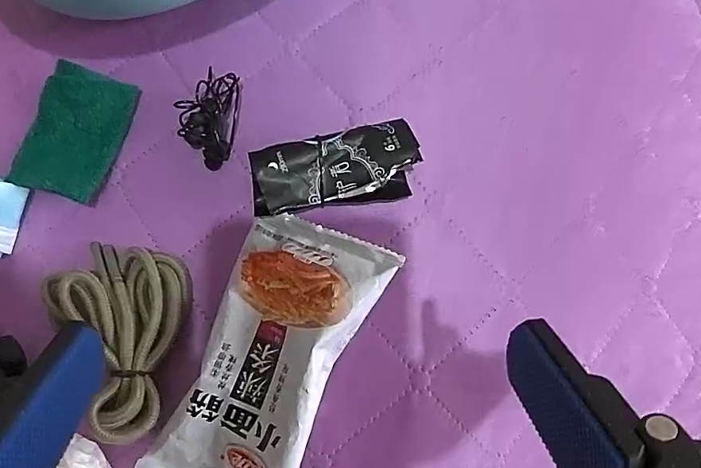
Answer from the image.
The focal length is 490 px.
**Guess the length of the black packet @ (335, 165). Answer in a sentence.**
I'd put the black packet @ (335, 165) at 7.7 centimetres.

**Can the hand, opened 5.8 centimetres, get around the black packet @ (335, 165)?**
Yes.

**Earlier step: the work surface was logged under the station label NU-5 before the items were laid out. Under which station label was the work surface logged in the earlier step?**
NU-5

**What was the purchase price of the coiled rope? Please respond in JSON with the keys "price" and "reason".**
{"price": null, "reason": "The price of the rope cannot be determined from the photo."}

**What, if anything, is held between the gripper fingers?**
Nothing; the gripper is open.

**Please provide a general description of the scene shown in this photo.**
Several small items lie on a purple quilted surface, including a green pad, a bundle of thin black cord, a folded black packet, a coiled beige rope and a white food packet with a picture on it. Two blue and black gripper fingers are visible at the lower left and lower right edges. Part of a light blue object appears at the top left.

